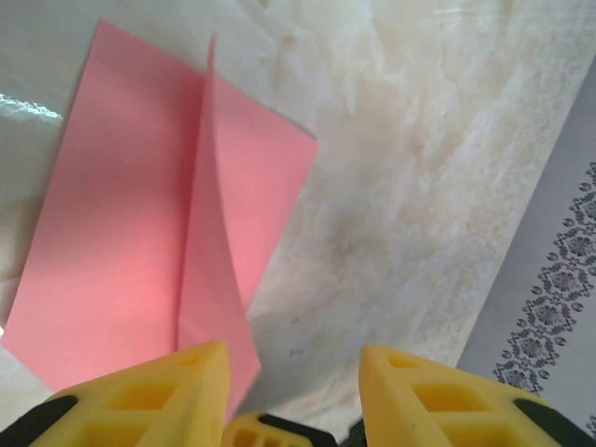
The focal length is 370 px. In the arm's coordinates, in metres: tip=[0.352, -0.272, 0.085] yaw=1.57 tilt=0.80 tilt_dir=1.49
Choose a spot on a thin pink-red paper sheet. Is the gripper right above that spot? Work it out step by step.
Thin pink-red paper sheet: at (177, 182)
Going straight down, the gripper lands at: (161, 254)
Gap right in the image ~ 0.011 m
Gap up in the image ~ 0.026 m
Image right, in the arm's axes = (cos(yaw), sin(yaw)) = (cos(1.57), sin(1.57)) = (0.001, 1.000)
Image up, in the arm's axes = (-sin(yaw), cos(yaw)) = (-1.000, 0.001)
Move = gap right * image right + gap up * image up = 0.011 * (0.001, 1.000) + 0.026 * (-1.000, 0.001) = (-0.026, 0.011) m
Goal = tip + move = (0.352, -0.272) + (-0.026, 0.011) = (0.326, -0.261) m
Distance to move = sqrt((-0.026)**2 + 0.011**2) = 0.028 m
Lined up (within 0.02 m)? 0.028 >= 0.02, so no
